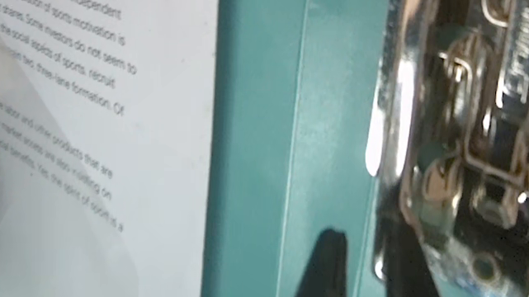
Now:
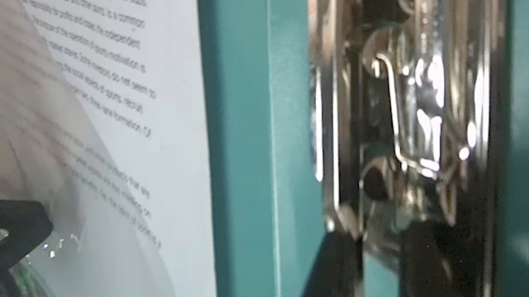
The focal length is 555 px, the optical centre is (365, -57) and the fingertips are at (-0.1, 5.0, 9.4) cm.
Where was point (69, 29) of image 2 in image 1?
out of view
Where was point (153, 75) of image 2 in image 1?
[135, 49]
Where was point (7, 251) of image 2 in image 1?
out of view
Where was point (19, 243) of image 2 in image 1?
out of view
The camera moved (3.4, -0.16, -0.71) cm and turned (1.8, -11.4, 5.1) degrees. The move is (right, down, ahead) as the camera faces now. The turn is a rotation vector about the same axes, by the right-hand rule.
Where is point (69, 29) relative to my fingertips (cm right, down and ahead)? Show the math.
Same point in image 1: out of view, so can't triangulate
Depth ≈ 19.5 cm
Right of the camera ≈ -10.4 cm
Down from the camera ≈ 2.8 cm
From the fingertips = (right, down, depth) - fingertips = (-10.4, 2.8, 19.5) - (-0.1, 5.0, 9.4) = (-10.3, -2.2, 10.1) cm
Between the fingers? no
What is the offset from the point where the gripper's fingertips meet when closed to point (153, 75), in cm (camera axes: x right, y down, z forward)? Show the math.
Same point in image 1: (135, 49)
Lens distortion: small
With the camera's turn undone = (135, 49) rotated by (-1.8, 11.4, -5.1) degrees = (265, 75)
Parallax in x = 265 - 153 = 112 px
Pixels from centre = 265 - 365 = -100 px
Depth = (focal length · move right - pixels from centre · move ahead) / parallax = (555 · 3.4 - (-100) · (-0.71)) / 112 = (1887 - 71) / 112 = 1816 / 112 = 16.2 cm
Right of the camera ≈ -6.2 cm
Down from the camera ≈ 3.6 cm
From the fingertips = (right, down, depth) - fingertips = (-6.2, 3.6, 16.2) - (-0.1, 5.0, 9.4) = (-6.1, -1.4, 6.8) cm
Between the fingers? no
